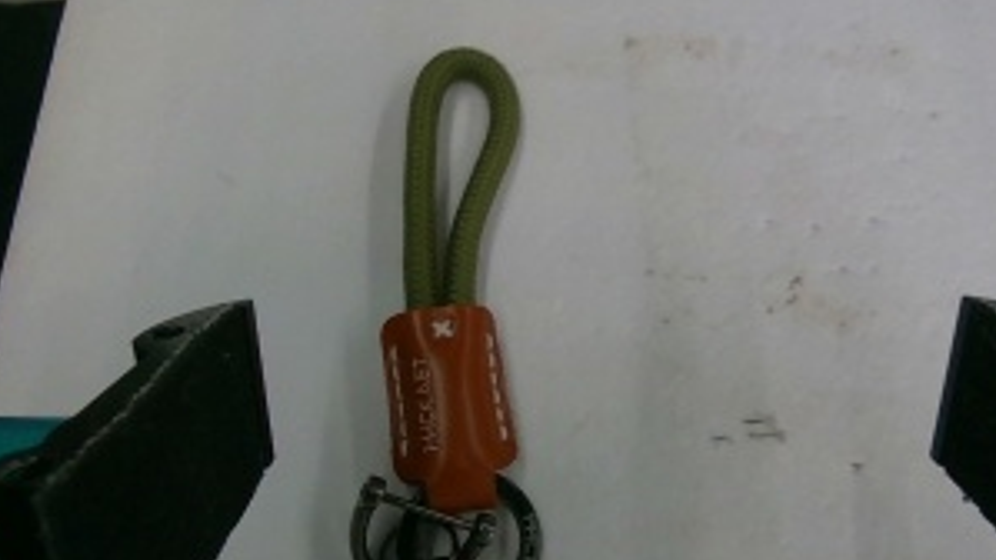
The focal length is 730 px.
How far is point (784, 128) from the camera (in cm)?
17.8
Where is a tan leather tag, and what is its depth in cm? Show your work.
Position in the image: (451, 418)
Edges: (440, 307), (461, 512)
Apparent size = √((461 − 440)² + (512 − 307)²) = 206 px
Real size ≈ 4.0 cm
Depth = focal length × real size / apparent size = 730 × 4.0 / 206 = 14.2 cm
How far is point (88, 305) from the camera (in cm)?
15.4
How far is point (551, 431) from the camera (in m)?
0.15
